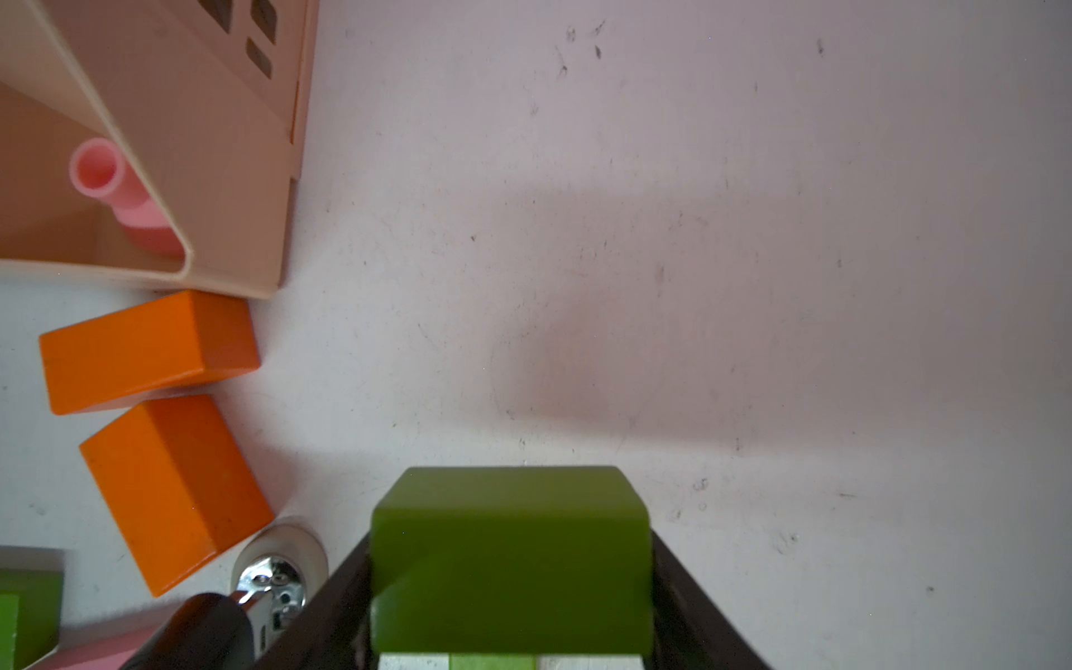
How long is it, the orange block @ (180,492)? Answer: 0.06 metres
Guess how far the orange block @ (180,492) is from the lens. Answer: 0.13 metres
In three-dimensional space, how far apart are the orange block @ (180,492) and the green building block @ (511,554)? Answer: 0.13 metres
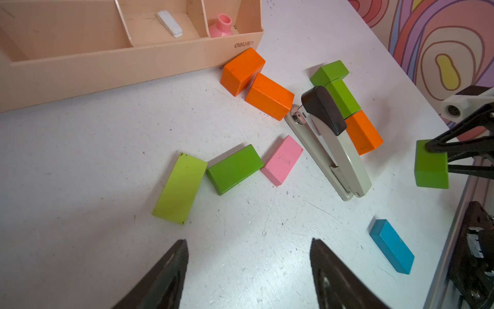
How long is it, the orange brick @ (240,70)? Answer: 0.06 metres
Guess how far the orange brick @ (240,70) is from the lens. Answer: 0.22 metres
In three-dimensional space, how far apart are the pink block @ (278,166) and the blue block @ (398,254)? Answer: 0.20 metres
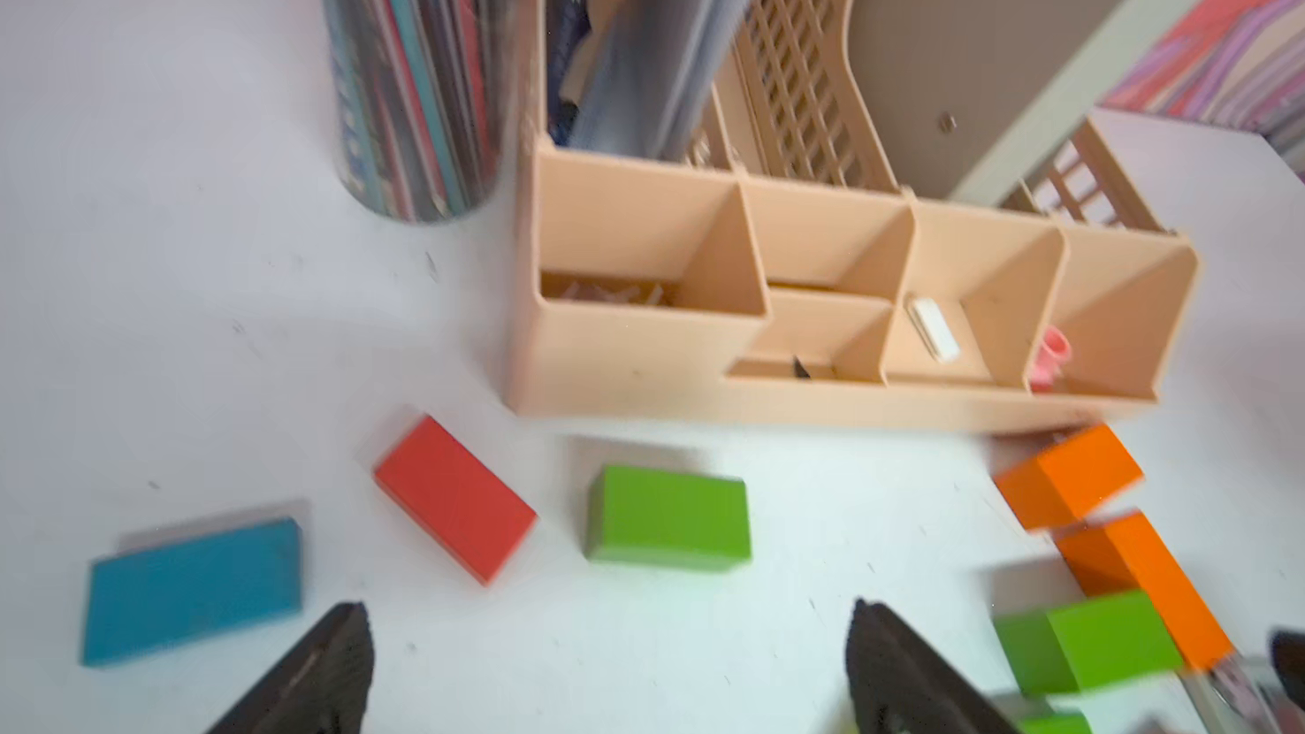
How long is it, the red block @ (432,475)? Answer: 0.06 metres
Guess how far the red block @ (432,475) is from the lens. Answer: 0.23 metres
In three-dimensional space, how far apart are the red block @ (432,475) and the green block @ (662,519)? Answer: 0.09 metres
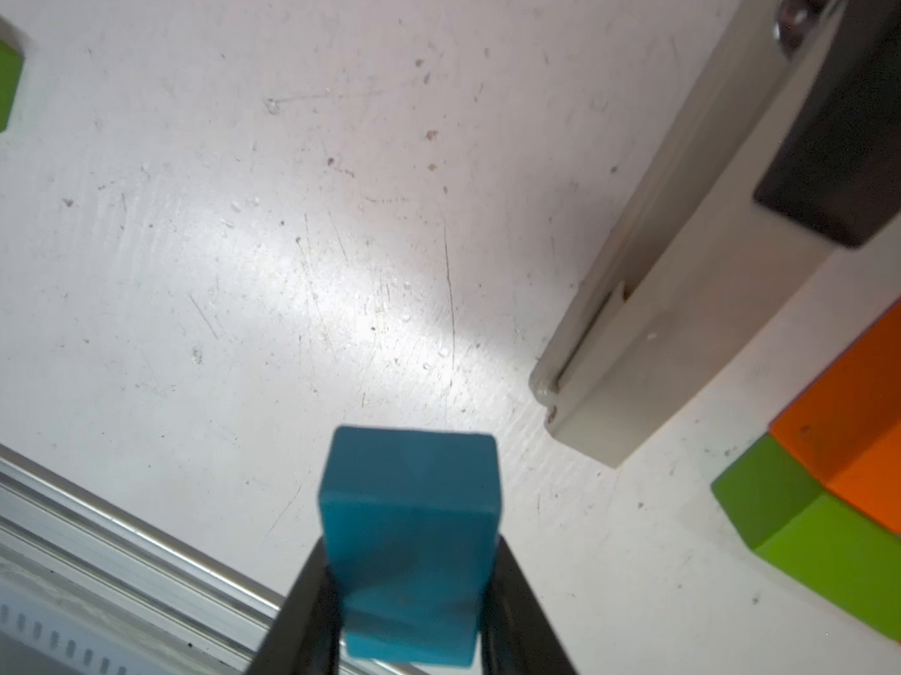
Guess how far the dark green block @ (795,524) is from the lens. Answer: 0.14 metres
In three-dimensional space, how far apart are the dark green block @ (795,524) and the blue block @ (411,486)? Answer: 0.14 metres
